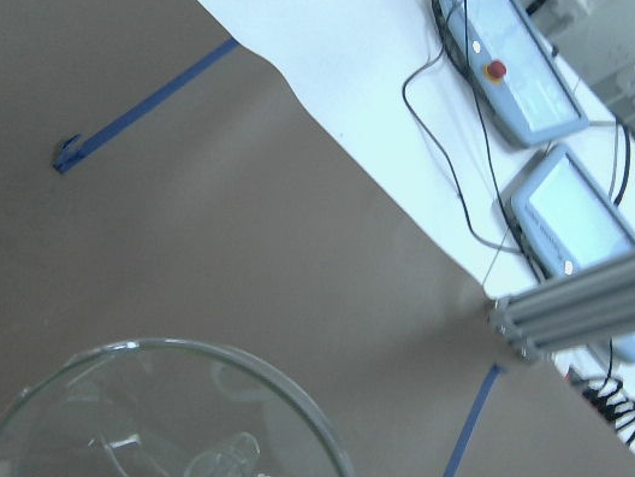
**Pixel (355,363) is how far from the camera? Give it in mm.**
Roughly 469 millimeters.

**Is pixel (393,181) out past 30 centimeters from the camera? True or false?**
True.

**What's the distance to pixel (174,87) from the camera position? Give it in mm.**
Roughly 482 millimeters.

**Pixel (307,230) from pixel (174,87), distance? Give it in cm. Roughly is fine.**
Roughly 17 centimeters.

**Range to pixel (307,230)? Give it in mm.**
Roughly 494 millimeters.

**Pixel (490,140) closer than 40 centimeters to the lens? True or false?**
False.

